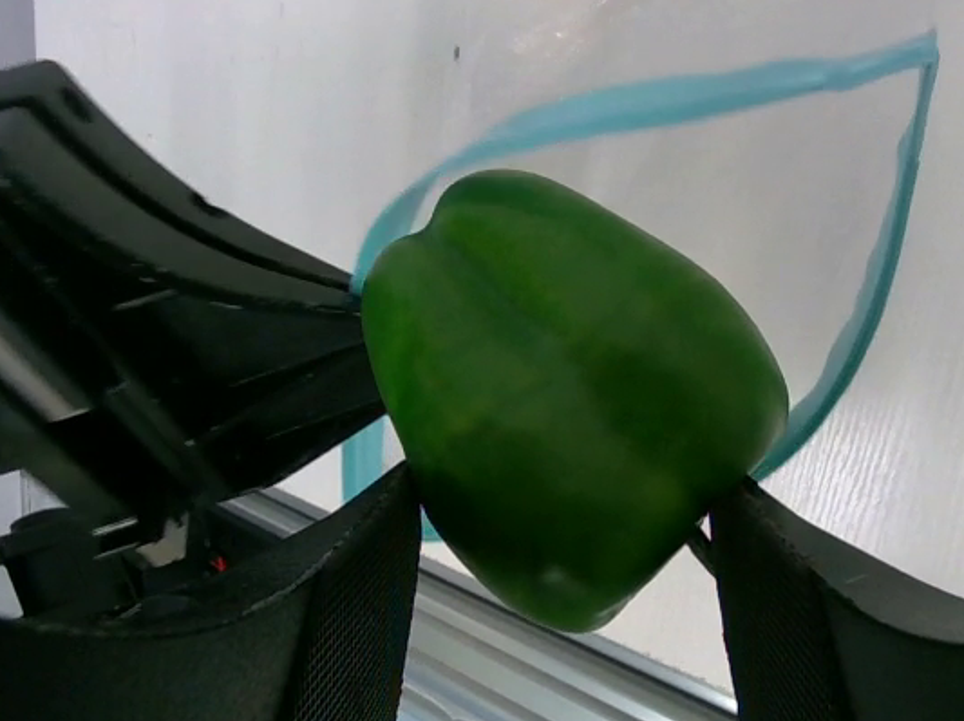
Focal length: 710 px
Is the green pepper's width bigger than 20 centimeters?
no

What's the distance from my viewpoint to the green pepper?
Approximately 12.8 centimeters.

